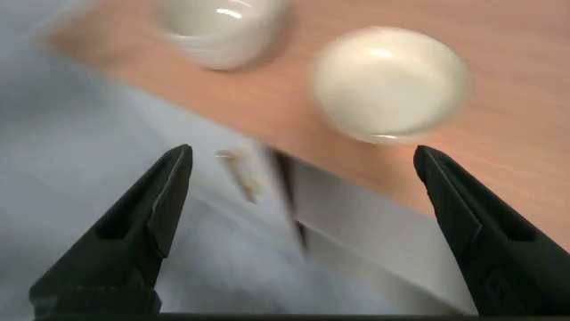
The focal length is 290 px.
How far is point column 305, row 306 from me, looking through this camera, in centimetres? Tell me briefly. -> The camera is separated from point column 305, row 306 by 89 cm.
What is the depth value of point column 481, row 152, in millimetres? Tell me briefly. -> From where the picture was taken, point column 481, row 152 is about 241 mm away.
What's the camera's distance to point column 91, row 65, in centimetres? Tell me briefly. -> In camera coordinates, point column 91, row 65 has a depth of 43 cm.
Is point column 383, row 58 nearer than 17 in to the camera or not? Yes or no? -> yes
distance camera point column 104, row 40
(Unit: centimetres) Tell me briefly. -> The estimated depth of point column 104, row 40 from the camera is 46 cm.
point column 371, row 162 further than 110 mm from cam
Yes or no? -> yes
